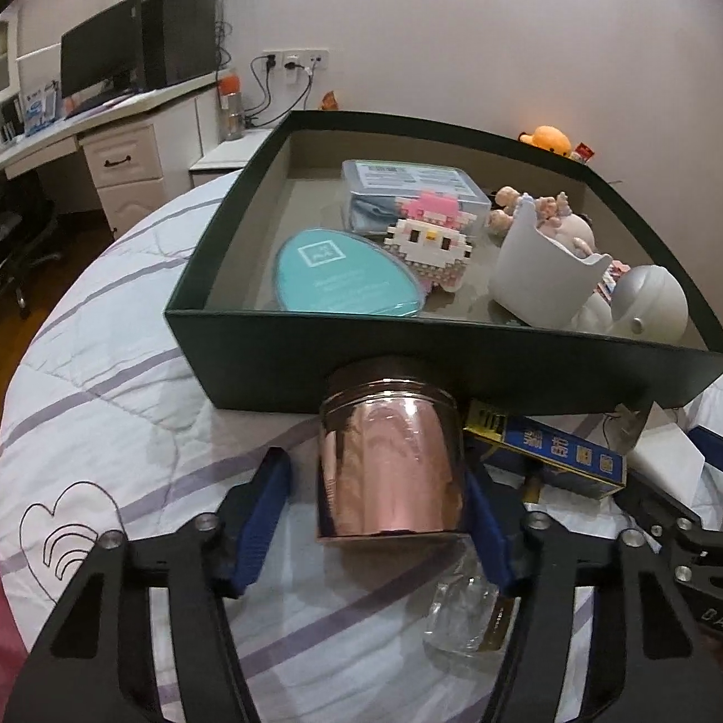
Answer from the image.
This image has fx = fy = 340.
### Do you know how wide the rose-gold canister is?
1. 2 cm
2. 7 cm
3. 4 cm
3.

